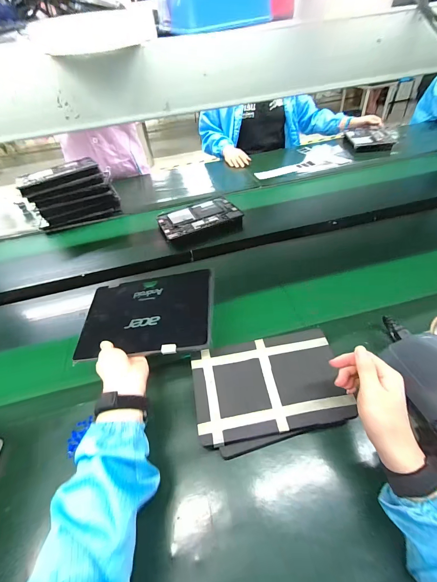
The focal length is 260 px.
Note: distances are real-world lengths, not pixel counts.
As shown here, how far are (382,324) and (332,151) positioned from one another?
1059mm

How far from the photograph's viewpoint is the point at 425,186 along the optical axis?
1.064 meters

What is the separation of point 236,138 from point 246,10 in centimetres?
126.9

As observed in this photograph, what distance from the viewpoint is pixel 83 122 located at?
22.6 cm

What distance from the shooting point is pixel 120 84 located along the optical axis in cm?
21.4

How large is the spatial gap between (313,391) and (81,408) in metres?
0.403

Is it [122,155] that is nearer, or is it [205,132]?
[122,155]

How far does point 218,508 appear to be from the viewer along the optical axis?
36.7cm

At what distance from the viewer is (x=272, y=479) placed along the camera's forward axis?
386mm

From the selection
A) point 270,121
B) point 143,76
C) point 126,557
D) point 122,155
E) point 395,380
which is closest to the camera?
point 143,76

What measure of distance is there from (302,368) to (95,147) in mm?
1171

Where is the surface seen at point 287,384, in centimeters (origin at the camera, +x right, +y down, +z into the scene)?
(11.2, 15.2, 42.8)

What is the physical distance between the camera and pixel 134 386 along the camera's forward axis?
37.9 cm

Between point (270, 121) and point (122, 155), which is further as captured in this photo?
point (270, 121)

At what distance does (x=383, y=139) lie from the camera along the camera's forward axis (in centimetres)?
118.5

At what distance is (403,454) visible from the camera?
29.3cm

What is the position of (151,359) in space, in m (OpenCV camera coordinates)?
(-0.129, 0.132, 0.509)

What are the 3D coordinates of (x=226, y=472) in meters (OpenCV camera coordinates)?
(0.012, 0.272, 0.395)

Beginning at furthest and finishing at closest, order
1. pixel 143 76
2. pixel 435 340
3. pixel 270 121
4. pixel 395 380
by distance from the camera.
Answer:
1. pixel 270 121
2. pixel 435 340
3. pixel 395 380
4. pixel 143 76

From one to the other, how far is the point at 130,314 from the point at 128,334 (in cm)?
4.2

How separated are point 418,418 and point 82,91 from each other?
0.593 meters

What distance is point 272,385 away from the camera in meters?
0.435

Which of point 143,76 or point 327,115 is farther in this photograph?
point 327,115
